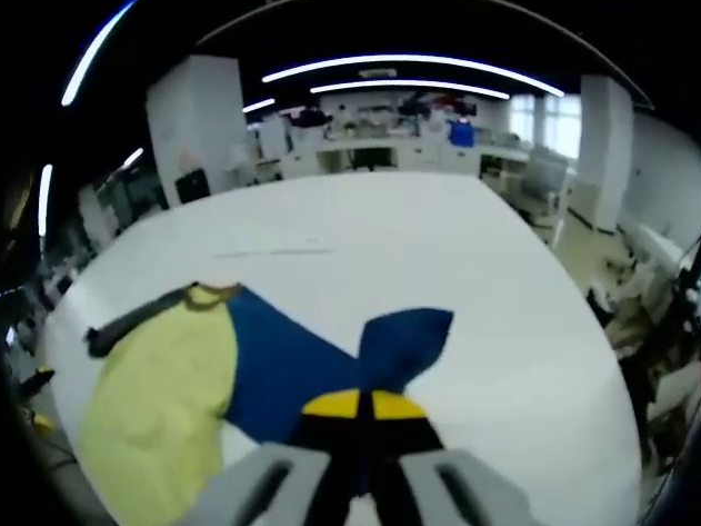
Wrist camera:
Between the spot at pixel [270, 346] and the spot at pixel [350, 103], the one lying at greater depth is the spot at pixel [350, 103].
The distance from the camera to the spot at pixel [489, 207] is 55.1 cm.
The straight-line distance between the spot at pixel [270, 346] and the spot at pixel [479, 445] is 24.6 cm.
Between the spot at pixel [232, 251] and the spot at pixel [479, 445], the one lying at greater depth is the spot at pixel [232, 251].
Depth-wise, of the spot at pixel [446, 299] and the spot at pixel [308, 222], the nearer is the spot at pixel [446, 299].
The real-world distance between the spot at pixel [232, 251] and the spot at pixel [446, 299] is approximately 44.5 cm.
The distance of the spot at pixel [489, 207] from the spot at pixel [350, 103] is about 610.7 cm.
